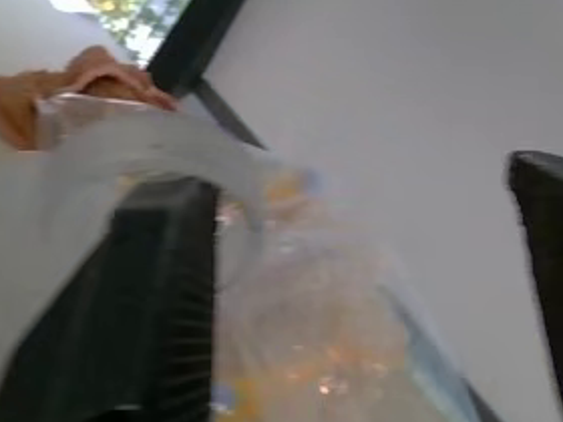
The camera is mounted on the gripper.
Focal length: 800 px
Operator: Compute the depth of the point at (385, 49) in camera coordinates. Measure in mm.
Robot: 810mm
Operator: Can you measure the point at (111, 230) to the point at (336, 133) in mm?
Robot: 753mm
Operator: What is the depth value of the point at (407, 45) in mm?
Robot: 797mm
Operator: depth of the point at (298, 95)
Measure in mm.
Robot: 854mm
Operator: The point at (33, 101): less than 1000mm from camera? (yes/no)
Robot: yes
